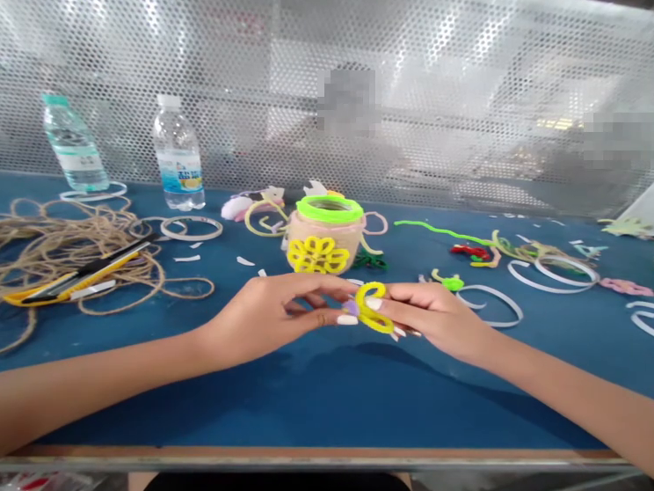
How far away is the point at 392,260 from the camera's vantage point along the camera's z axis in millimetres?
442

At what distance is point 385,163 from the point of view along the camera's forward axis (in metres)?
0.804

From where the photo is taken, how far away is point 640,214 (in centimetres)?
74.1

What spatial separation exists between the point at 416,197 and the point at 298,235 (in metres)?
0.522

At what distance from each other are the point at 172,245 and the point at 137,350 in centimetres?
25.6

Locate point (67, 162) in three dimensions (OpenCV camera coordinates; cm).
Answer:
(-48.6, -20.4, 50.8)

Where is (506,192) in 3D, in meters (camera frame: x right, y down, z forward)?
(0.547, -0.216, 0.859)

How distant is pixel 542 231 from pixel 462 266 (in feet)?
1.237

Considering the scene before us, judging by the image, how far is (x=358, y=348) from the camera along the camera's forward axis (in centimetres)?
26.9

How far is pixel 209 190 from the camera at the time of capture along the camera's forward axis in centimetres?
65.4

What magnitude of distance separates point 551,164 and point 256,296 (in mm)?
1250

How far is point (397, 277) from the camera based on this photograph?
0.393 meters

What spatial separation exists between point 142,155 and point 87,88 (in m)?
0.205

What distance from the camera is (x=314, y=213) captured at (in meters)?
0.307

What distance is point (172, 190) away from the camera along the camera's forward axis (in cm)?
48.3

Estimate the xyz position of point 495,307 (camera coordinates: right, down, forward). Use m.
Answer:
(0.209, 0.101, 0.352)

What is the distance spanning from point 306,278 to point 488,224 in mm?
623

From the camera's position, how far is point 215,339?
185mm
